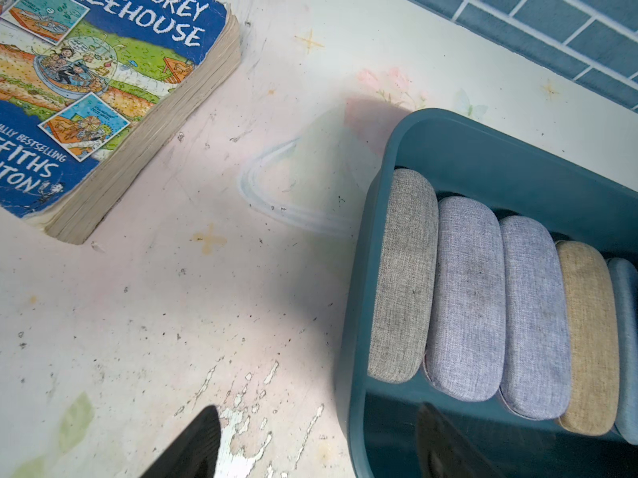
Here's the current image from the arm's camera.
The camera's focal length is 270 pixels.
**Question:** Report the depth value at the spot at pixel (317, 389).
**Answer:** It's about 19.9 cm away.

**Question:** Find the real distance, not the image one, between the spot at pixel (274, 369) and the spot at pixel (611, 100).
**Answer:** That's roughly 57.1 cm.

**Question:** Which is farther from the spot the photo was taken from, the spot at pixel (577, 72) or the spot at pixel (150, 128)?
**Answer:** The spot at pixel (577, 72) lies farther out.

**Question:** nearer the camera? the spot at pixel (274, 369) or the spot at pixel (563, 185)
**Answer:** The spot at pixel (274, 369) is closest.

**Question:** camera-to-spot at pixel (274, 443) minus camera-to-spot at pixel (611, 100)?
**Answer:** Something like -21.5 cm.

